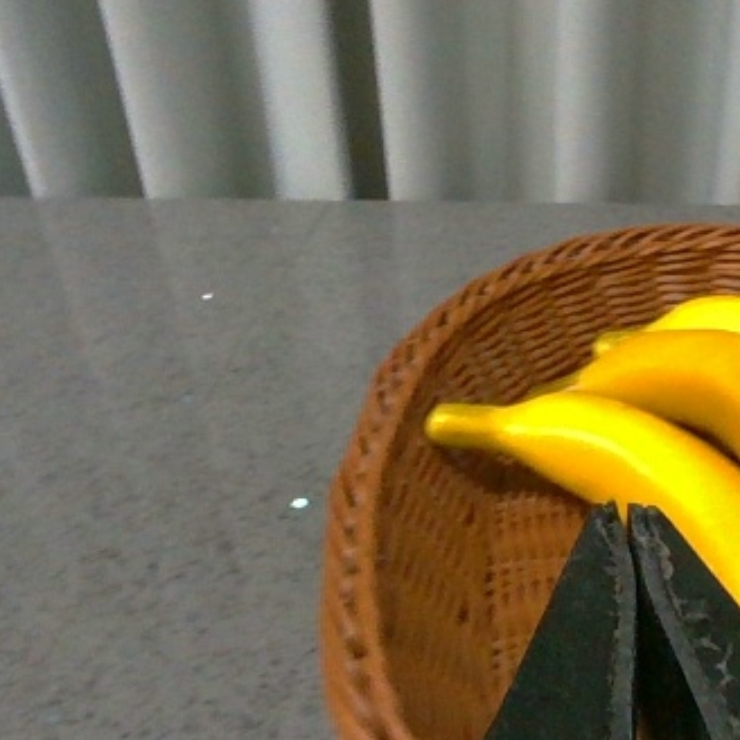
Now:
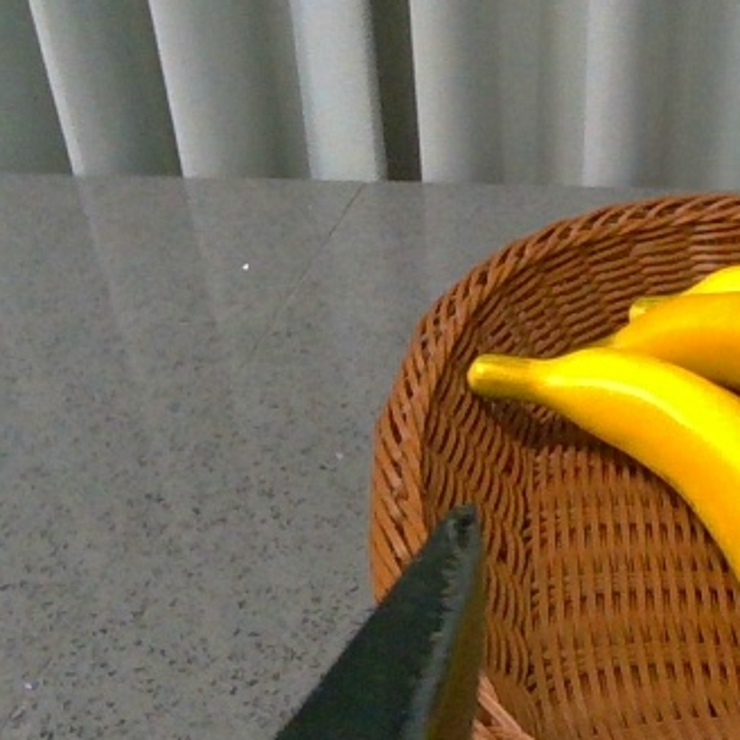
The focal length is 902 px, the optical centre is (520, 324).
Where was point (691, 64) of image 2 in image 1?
[659, 76]
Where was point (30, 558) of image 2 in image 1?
out of view
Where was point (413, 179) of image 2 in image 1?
[380, 197]
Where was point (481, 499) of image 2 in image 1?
[441, 557]
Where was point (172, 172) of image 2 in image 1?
[133, 194]
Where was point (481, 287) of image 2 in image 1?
[442, 329]
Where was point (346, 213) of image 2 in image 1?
[311, 235]
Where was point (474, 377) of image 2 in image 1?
[434, 428]
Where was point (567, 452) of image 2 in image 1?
[531, 498]
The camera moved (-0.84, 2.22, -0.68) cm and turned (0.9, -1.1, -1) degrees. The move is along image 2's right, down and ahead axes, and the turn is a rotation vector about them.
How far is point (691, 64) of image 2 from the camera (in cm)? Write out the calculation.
Match in image 1: (659, 76)
Lens distortion: small
Corrected for the turn = (659, 76) rotated by (-0.9, 1.1, 1) degrees = (680, 93)
Disparity in y = 93 - 64 = 29 px
Pixels from centre = 93 - 324 = -231 px
Depth = (focal length · move down - pixels from centre · move ahead) / disparity = (902 · 2.22 - (-231) · (-0.68)) / 29 = (2002.44 - 157.08) / 29 = 1845.36 / 29 = 63.6 cm
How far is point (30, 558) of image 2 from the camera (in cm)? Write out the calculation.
Match in image 1: out of view, so can't triangulate
Depth ≈ 31.5 cm
